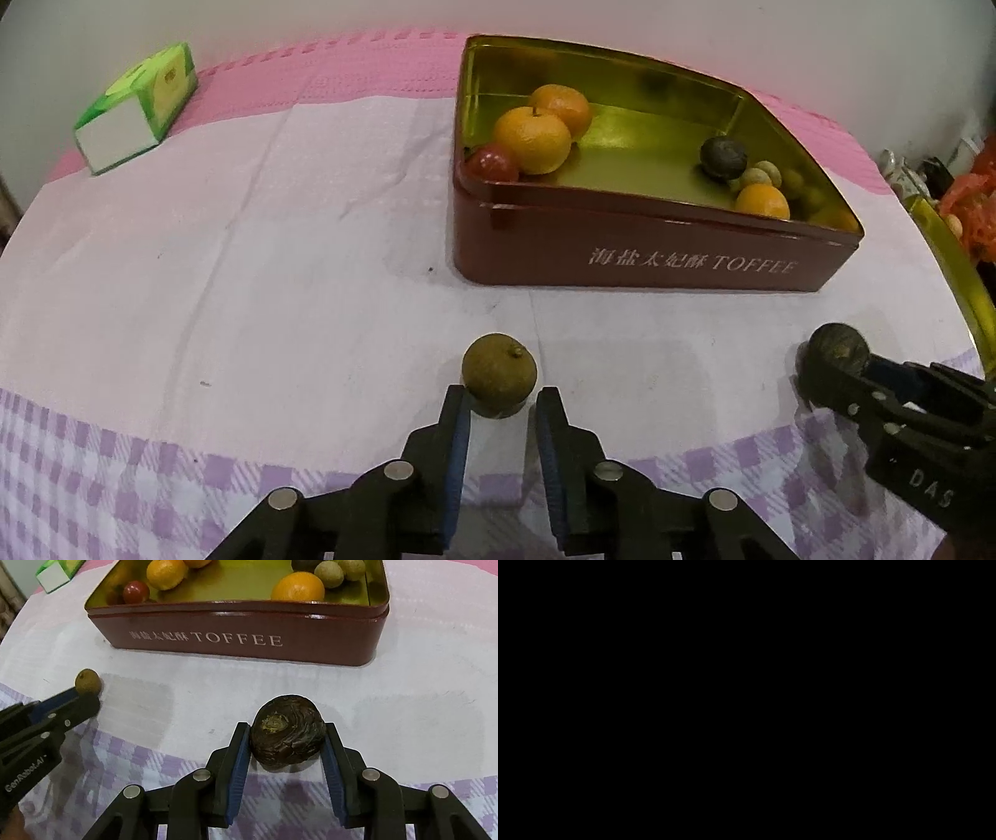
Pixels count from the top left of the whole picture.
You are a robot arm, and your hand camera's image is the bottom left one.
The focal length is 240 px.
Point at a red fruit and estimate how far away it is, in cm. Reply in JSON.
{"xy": [136, 591], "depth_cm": 19.1}
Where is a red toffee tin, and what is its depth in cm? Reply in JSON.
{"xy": [249, 646], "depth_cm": 15.1}
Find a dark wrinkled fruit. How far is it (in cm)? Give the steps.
Pixel: (287, 736)
Edges: (249, 741), (323, 721)
Size in pixels = sqrt((323 - 249)^2 + (741 - 721)^2) = 77 px
True size: about 3.6 cm
Depth = focal length * true size / size in pixels = 240 * 3.6 / 77 = 11.2 cm
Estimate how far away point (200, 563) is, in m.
0.221
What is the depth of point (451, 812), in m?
0.052
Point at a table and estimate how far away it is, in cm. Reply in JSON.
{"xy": [443, 684], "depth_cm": 14.0}
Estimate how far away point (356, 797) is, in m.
0.070
